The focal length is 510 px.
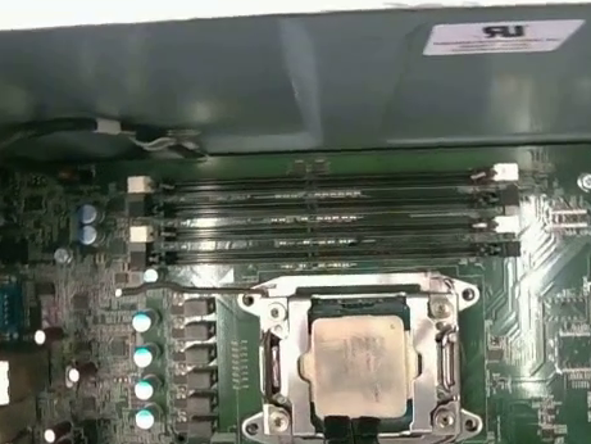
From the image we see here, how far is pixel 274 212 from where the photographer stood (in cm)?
22.0

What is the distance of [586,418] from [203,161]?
0.649 ft

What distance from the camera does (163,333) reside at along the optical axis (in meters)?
0.22

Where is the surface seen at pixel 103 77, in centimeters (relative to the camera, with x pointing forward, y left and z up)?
(13.7, 5.0, 3.8)

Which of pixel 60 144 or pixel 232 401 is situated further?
pixel 232 401

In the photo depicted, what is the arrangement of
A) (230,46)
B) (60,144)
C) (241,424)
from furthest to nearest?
1. (241,424)
2. (60,144)
3. (230,46)

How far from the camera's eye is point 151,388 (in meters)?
0.21

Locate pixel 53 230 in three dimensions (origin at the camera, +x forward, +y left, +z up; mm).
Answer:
(228, 107, -4)

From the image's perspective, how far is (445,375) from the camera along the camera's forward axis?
0.21 m

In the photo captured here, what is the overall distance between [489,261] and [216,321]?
0.12m

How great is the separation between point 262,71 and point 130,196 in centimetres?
11.5

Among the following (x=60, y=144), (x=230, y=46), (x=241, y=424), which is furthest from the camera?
(x=241, y=424)

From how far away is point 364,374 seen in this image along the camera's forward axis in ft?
0.68

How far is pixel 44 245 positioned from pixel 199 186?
0.07 meters

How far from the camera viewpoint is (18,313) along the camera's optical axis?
22.5 cm

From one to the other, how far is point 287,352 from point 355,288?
39 mm

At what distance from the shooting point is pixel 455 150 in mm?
214

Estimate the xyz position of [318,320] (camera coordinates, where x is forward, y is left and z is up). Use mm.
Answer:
(209, -10, -41)

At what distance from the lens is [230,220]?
221 mm

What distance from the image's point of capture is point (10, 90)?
142 millimetres

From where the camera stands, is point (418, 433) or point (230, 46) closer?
point (230, 46)

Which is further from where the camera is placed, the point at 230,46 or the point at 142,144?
the point at 142,144

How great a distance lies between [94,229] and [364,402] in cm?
13.5
